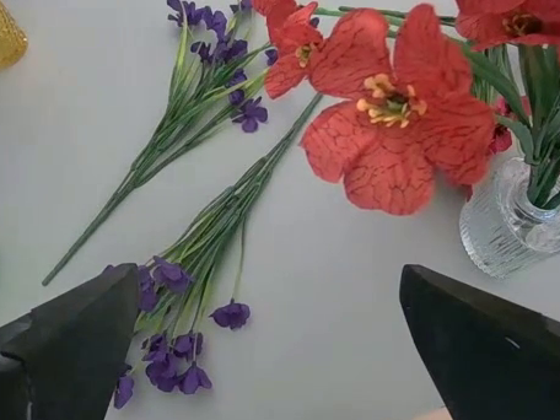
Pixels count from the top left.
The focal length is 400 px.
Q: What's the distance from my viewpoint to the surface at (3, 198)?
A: Close to 371 mm.
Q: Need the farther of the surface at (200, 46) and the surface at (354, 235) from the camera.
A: Probably the surface at (200, 46).
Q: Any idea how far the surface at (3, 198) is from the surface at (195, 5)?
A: ~294 mm
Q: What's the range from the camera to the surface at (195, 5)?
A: Approximately 439 mm.
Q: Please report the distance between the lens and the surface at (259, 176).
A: Depth: 346 mm.
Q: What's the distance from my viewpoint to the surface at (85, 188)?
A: Roughly 365 mm.
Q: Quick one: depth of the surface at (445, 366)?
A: Depth: 92 mm.
